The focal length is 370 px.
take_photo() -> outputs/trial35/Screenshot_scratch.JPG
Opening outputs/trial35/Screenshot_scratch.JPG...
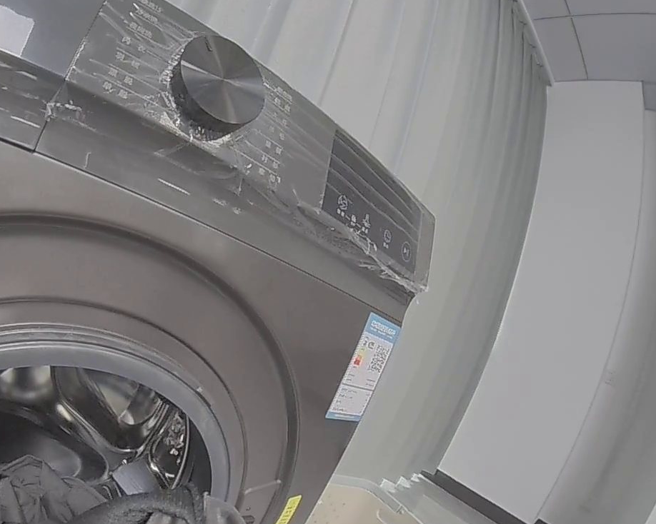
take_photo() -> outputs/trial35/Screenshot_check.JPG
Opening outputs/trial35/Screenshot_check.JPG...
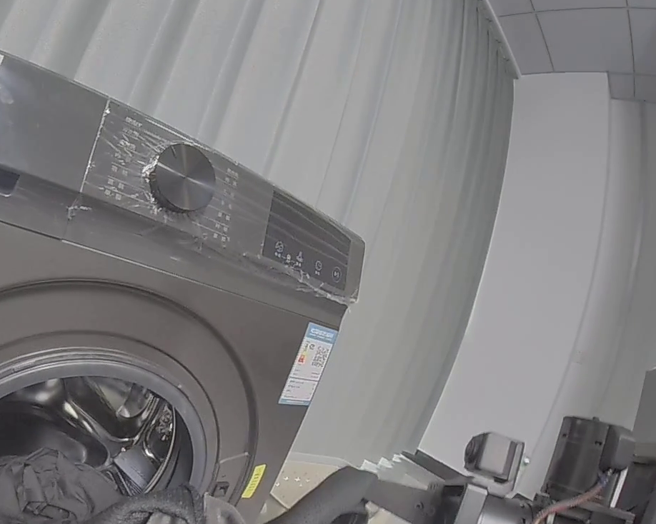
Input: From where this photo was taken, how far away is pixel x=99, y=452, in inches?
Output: It's roughly 21.9 inches from the lens.
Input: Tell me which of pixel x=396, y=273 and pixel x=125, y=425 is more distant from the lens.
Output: Pixel x=396, y=273 lies farther out.
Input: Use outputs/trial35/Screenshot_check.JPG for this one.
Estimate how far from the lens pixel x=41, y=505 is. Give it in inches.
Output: The depth is 13.8 inches.
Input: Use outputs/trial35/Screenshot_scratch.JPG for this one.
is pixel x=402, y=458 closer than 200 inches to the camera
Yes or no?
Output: Yes.
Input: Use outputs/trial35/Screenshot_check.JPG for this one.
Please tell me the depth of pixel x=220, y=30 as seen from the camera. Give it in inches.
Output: It's 35.4 inches away.
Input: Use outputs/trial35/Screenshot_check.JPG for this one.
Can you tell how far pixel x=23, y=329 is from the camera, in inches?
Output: I'd estimate 8.9 inches.
